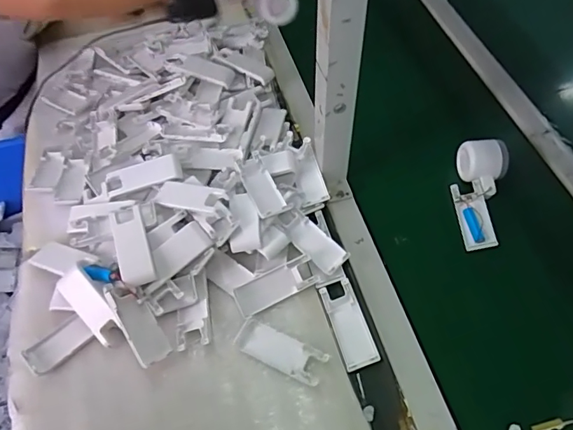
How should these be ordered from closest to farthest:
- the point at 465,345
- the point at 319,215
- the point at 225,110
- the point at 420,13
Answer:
the point at 420,13
the point at 319,215
the point at 225,110
the point at 465,345

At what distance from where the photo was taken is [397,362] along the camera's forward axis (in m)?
0.551

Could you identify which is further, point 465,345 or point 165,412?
point 465,345

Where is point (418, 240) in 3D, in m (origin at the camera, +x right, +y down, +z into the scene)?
(0.222, 0.043, 0.782)

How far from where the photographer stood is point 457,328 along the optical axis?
2.600 ft

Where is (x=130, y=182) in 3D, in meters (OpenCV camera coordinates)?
(-0.208, -0.044, 0.627)

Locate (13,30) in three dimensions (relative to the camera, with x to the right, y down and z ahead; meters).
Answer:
(-0.467, -0.314, 0.802)

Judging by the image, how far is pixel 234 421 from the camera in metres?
0.495

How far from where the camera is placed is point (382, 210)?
0.754 meters

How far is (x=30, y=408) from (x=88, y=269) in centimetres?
15.9

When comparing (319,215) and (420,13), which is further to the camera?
(319,215)

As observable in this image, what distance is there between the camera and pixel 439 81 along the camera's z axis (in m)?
0.644

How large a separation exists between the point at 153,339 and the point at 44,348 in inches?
4.87

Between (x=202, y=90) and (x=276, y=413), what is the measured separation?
484 mm

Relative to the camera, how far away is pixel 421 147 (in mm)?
717

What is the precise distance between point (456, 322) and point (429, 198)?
0.222 meters

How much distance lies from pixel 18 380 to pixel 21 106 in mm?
560

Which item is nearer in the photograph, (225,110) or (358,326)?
(358,326)

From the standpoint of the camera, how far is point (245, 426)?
0.492 meters

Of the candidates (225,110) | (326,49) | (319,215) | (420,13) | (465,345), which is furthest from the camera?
(465,345)

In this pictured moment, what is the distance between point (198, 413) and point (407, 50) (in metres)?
0.494

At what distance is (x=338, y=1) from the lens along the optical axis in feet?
1.494

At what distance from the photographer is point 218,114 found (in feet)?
2.299
